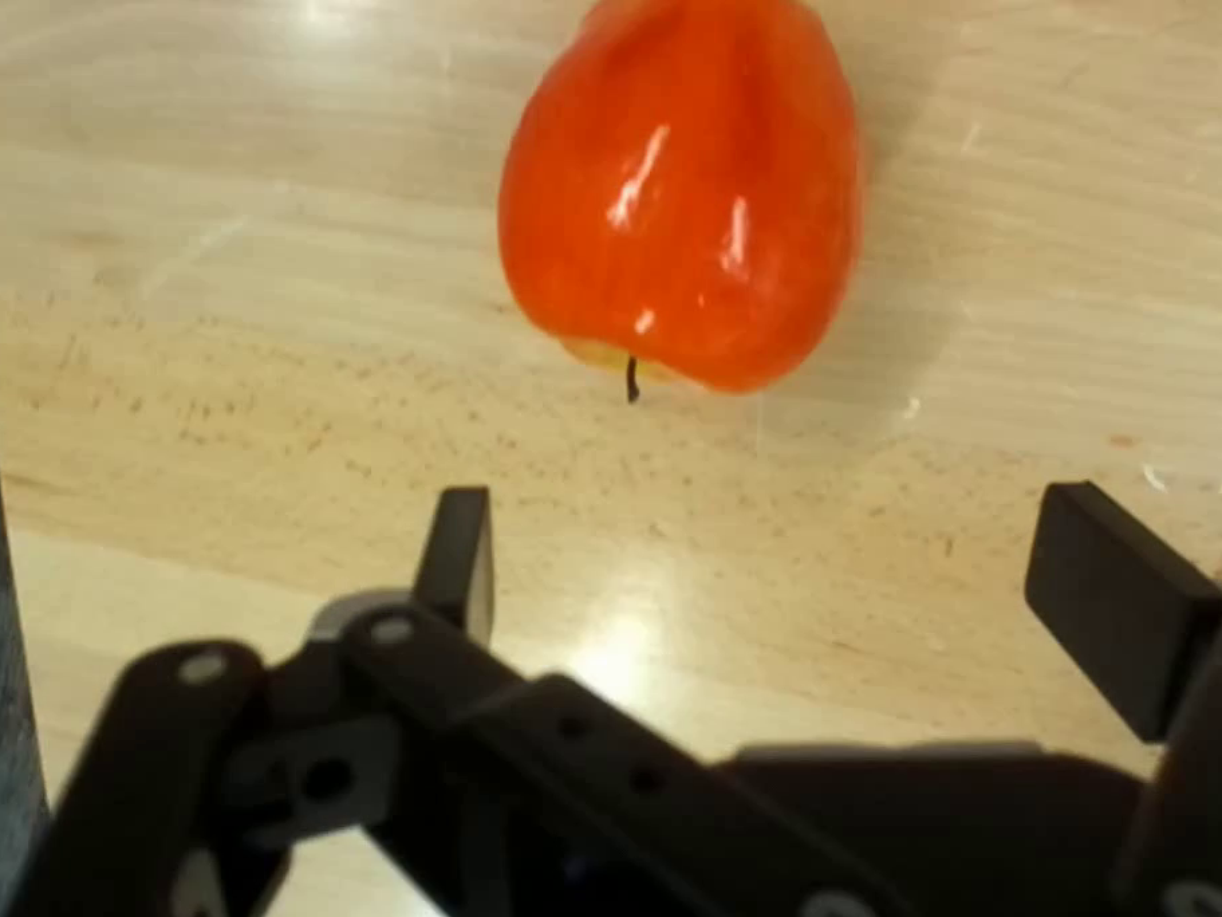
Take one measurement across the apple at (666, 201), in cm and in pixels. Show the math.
Real size ≈ 7.3 cm
Endpoints: (497, 201), (862, 201)
Size in pixels = 862 - 497 = 365 px
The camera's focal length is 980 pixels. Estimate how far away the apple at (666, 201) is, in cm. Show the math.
Depth = focal length · real size / size in pixels = 980 · 7.3 / 365 = 19.6 cm
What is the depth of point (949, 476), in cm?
26.1
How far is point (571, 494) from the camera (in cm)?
28.8
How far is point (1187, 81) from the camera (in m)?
0.218
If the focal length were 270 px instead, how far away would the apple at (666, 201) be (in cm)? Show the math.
Depth = focal length · real size / size in pixels = 270 · 7.3 / 365 = 5.4 cm
